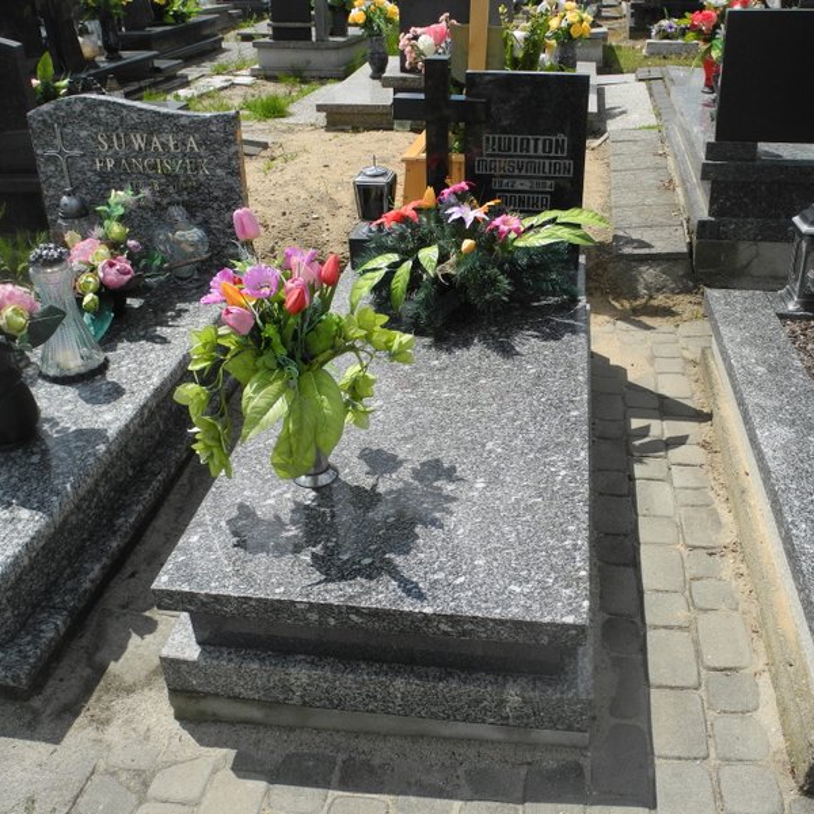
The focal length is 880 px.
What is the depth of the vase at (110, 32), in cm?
670.0
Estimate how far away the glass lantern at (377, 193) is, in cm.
321.6
